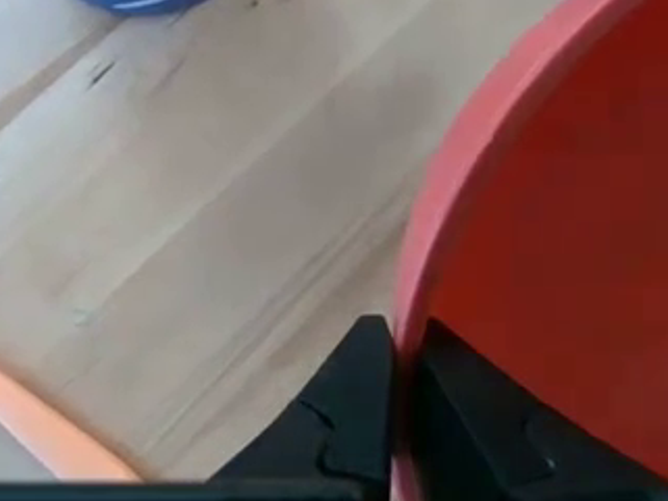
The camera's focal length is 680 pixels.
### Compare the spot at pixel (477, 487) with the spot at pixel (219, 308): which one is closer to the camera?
the spot at pixel (477, 487)

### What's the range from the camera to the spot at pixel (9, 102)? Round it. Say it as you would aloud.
thirty centimetres

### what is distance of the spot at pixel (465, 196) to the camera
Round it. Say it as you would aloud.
nine centimetres

